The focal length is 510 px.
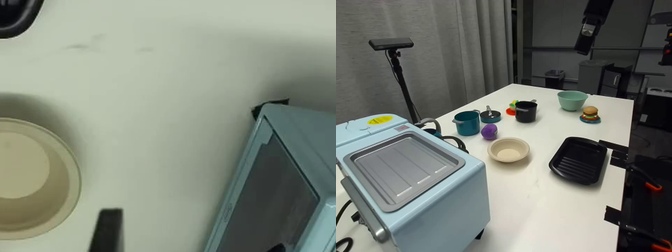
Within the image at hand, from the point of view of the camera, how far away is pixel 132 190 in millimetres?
620

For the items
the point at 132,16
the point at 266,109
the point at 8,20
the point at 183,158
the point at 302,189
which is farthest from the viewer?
the point at 183,158

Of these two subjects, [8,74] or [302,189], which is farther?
[8,74]

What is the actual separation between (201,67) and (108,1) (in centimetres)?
12.1

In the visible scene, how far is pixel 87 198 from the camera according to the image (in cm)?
61.5

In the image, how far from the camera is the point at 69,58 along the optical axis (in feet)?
1.73

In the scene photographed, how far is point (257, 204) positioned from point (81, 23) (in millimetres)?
253

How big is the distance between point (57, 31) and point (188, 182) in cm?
23.8

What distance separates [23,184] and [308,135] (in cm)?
32.0

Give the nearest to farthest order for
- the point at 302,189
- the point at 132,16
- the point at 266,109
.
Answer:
the point at 302,189 < the point at 132,16 < the point at 266,109

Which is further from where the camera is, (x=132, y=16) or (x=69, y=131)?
(x=69, y=131)

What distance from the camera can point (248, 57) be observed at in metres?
0.56

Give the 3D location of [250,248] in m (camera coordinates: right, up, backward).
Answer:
(0.085, -0.126, -0.522)

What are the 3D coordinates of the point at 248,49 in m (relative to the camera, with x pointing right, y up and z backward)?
(0.084, 0.080, -0.554)

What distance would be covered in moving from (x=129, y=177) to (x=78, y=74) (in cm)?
14.4

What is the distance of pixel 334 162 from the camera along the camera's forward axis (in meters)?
0.46

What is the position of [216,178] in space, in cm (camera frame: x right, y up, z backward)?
(5.9, -6.5, -62.9)

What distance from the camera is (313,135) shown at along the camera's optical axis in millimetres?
509

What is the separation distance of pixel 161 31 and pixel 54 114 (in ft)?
0.47

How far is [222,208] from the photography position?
0.61 m

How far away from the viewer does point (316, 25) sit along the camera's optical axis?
55.4 cm

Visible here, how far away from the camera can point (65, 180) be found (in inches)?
22.23

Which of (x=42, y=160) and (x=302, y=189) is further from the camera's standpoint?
(x=42, y=160)
